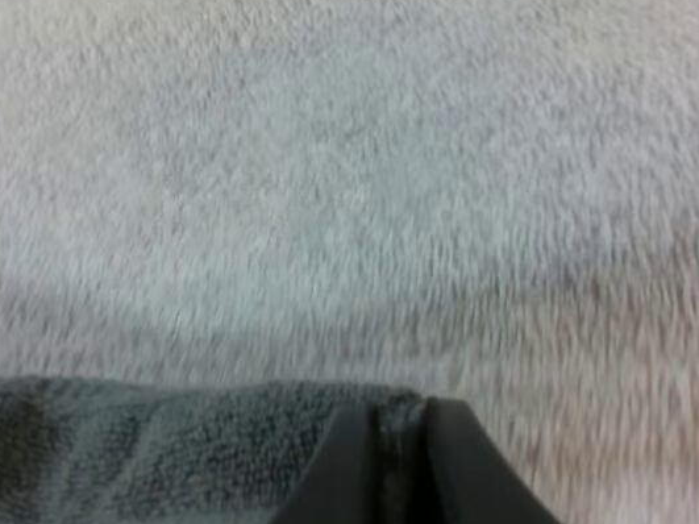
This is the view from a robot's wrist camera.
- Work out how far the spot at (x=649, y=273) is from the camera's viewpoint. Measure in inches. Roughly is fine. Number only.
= 7
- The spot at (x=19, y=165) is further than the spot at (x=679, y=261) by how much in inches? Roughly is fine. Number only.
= 5
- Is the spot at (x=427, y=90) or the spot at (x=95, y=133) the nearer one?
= spot at (x=427, y=90)
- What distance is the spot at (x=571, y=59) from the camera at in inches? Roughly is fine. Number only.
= 8
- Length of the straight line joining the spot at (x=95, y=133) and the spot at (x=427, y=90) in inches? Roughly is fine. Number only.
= 5
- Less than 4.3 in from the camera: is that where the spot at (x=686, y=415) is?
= no
